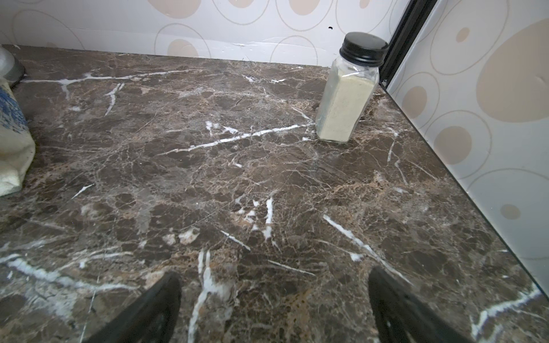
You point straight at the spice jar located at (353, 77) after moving 3in right and 3in up.
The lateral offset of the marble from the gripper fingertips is 4in left.
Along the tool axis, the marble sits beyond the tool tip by 4in.
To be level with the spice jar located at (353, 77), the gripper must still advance 6in.
